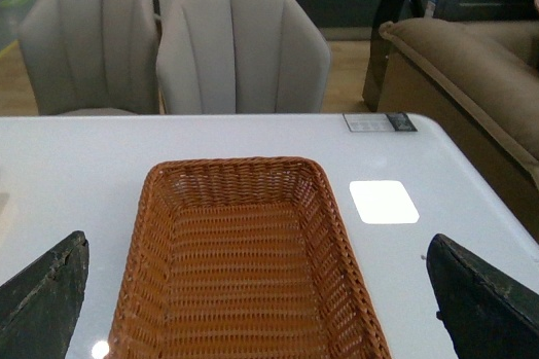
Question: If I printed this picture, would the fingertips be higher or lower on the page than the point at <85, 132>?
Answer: Lower

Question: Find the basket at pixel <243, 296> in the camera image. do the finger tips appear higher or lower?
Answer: Higher

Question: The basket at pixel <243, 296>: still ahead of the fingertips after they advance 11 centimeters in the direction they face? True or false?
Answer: True

